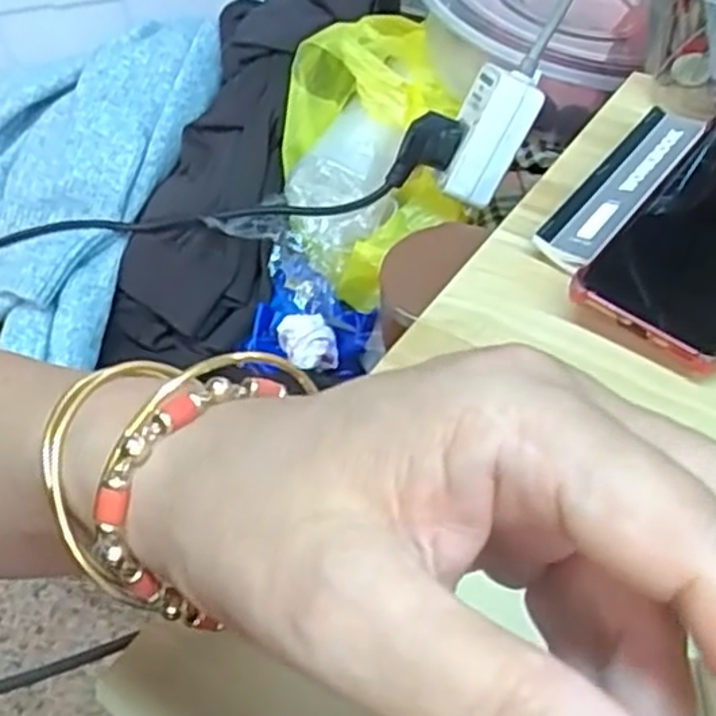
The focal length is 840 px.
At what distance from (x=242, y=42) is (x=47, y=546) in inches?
21.81

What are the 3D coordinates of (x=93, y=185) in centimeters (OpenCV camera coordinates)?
(-20.6, -13.5, 65.9)

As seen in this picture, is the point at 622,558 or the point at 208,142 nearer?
the point at 622,558

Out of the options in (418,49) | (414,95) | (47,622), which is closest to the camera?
(414,95)

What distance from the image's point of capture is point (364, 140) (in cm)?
60.4

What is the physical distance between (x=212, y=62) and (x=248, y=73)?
0.153ft

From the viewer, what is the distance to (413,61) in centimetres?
66.7

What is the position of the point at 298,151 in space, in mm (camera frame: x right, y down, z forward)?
(-45, -156, 631)

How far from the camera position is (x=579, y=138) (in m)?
0.515

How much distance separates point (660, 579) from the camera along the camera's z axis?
124 millimetres

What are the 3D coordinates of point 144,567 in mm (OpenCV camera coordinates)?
(-46, 45, 183)

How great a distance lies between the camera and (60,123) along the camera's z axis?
2.287ft

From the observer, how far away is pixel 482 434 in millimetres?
134

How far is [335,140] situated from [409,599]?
20.94 inches

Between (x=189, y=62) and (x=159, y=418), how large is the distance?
1.916 ft

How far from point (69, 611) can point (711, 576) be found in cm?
113.3

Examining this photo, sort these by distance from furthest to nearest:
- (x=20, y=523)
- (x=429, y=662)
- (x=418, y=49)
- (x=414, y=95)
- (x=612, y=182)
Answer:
(x=418, y=49), (x=414, y=95), (x=612, y=182), (x=20, y=523), (x=429, y=662)

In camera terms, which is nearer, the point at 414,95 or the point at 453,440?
the point at 453,440

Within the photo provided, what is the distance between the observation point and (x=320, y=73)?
0.641 meters

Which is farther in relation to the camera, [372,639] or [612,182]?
[612,182]

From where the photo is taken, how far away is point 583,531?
0.130 metres

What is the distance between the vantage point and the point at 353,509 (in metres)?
0.139

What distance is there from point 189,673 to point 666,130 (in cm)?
38.6
